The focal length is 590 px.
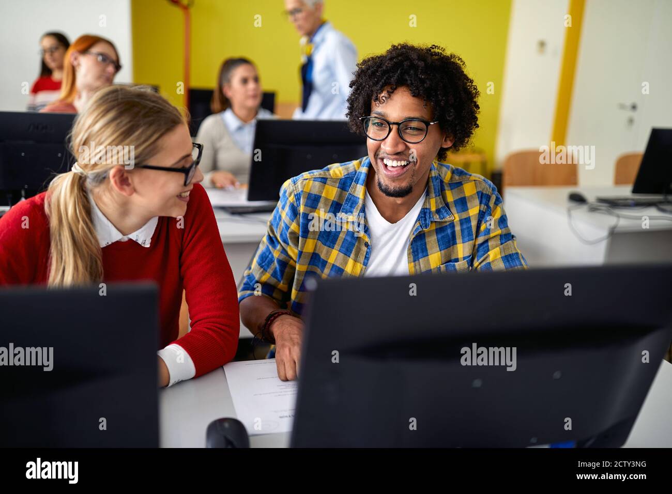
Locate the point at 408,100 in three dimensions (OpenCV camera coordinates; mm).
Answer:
(179, -363, 1455)

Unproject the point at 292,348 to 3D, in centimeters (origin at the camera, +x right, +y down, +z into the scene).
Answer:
(-9, 21, 120)

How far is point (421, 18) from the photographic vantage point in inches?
203

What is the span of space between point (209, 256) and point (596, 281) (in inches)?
34.7

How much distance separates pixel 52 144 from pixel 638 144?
4.35 metres

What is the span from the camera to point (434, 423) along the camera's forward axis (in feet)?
2.37

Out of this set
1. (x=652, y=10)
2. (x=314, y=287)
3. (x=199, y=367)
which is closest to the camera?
(x=314, y=287)

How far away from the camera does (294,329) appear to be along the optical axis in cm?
128

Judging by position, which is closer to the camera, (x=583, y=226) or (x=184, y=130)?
(x=184, y=130)

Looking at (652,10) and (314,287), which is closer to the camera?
(314,287)

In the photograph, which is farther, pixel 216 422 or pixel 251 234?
pixel 251 234

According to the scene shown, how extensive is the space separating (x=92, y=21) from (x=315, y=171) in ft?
10.9

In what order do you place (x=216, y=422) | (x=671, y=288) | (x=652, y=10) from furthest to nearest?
(x=652, y=10) > (x=216, y=422) > (x=671, y=288)

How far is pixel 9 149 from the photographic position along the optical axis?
76.5 inches

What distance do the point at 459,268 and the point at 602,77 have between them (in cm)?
415

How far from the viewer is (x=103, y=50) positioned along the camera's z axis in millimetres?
2922

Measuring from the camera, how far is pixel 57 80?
411cm

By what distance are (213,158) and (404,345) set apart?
9.09ft

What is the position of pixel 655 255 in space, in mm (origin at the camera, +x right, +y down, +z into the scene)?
(1548, 41, 2850)

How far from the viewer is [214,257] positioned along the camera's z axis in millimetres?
1334

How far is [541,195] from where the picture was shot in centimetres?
312

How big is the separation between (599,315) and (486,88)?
514 cm

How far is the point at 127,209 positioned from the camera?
125 centimetres
